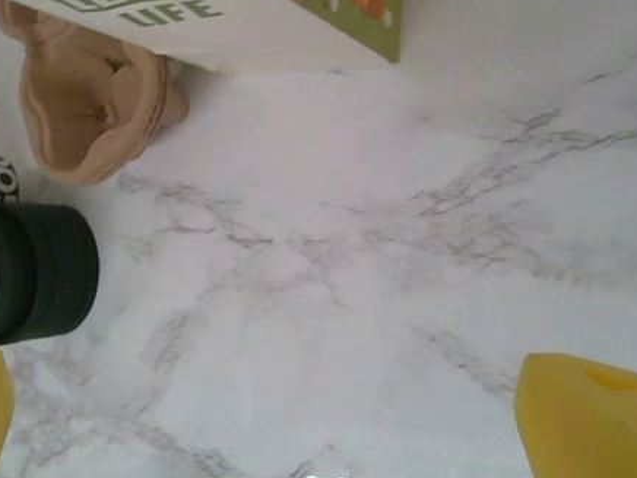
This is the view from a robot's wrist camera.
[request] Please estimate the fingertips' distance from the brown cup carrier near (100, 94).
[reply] 30.8 cm
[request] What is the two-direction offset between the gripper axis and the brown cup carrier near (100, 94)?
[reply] 10.7 cm to the left, then 4.7 cm down
